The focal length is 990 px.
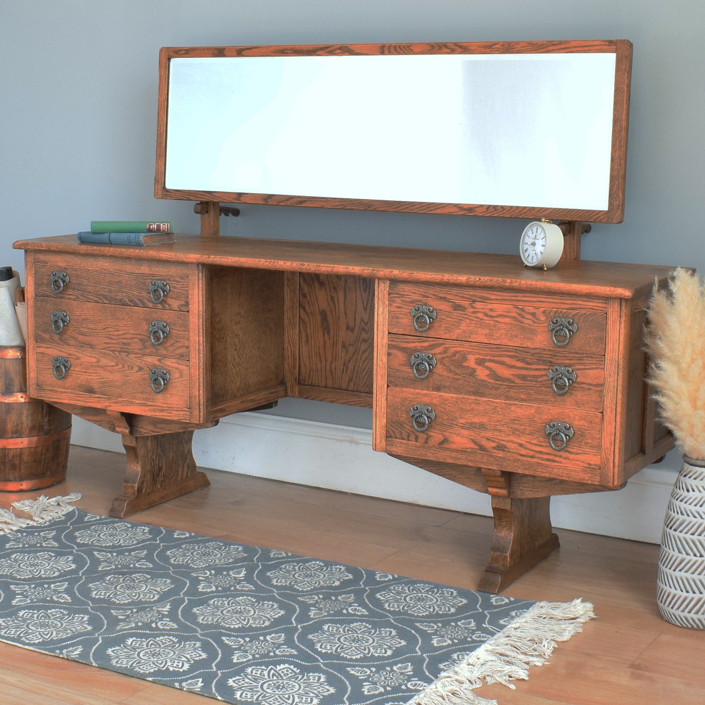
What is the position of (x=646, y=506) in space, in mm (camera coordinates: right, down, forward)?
(729, 382, 2458)

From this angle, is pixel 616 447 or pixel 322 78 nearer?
pixel 616 447

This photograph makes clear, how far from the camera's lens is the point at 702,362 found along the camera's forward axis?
1919mm

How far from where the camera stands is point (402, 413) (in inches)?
85.1

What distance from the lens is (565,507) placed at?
2.56 metres

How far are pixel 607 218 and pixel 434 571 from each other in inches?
35.4

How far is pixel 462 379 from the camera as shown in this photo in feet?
6.83

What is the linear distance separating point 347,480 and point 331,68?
1.13 metres

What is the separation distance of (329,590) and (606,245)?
42.0 inches

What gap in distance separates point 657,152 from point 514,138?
34 cm

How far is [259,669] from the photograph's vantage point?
1779 mm

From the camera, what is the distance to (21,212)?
10.9ft

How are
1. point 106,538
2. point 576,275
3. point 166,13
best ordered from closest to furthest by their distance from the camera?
point 576,275, point 106,538, point 166,13

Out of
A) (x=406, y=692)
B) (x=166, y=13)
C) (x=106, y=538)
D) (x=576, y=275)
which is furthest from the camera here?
(x=166, y=13)

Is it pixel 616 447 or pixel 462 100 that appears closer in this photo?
pixel 616 447

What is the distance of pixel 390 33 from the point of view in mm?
2608

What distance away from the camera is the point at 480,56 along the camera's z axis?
236 centimetres

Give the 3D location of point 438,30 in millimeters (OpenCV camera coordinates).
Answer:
(222, -831, 2551)

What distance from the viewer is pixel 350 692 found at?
1694 millimetres

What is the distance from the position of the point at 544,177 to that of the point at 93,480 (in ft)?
5.12

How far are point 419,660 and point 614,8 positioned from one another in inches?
61.4

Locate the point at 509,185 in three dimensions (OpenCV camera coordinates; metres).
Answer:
(0.38, -0.40, 2.37)
